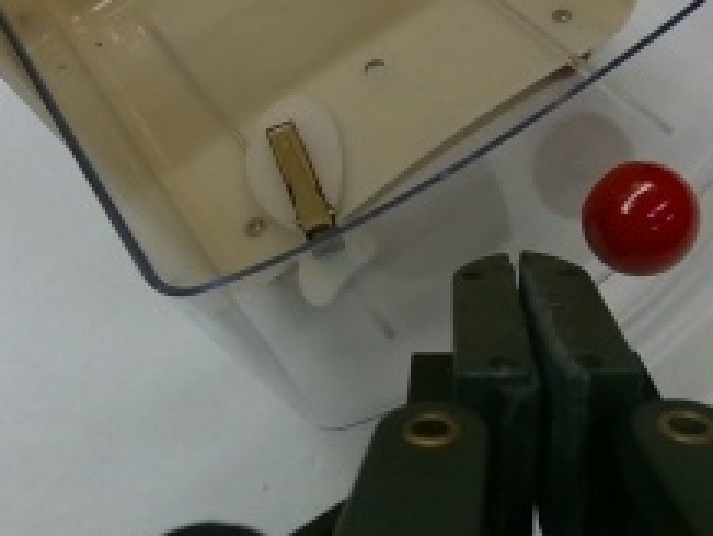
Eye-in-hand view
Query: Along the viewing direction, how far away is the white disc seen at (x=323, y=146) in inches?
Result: 7.1
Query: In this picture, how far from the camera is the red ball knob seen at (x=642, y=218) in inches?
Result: 3.4
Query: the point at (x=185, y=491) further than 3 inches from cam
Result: Yes.
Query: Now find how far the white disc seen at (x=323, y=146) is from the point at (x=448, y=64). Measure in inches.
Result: 1.5
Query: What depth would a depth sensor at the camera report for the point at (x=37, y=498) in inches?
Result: 6.7
